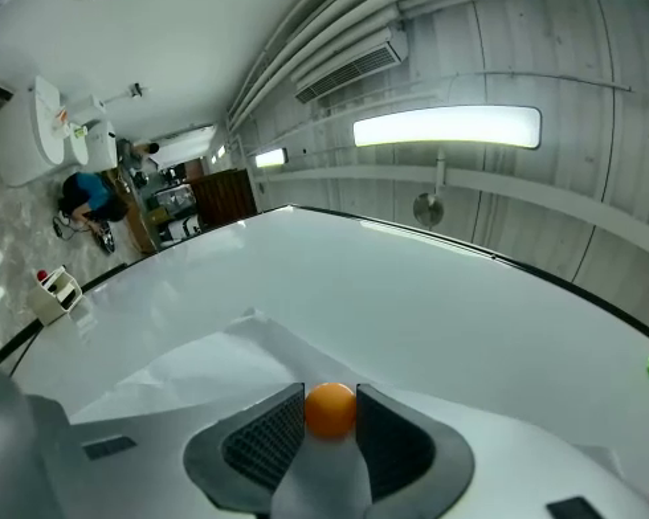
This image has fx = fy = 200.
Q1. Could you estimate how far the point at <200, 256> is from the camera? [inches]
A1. 15.1 in

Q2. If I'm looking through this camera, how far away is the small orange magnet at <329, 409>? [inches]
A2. 3.5 in

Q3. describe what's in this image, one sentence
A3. A wide-angle, tilted view from a gripper holding a small ball over a glossy white surface, with a person bending down in the background of a room with ceiling lights and exposed pipes.

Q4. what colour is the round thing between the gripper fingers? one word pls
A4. Orange

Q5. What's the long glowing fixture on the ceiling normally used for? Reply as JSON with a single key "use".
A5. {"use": "lighting the room"}

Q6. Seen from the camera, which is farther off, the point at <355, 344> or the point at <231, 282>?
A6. the point at <231, 282>

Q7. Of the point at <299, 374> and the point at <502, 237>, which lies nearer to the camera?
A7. the point at <299, 374>

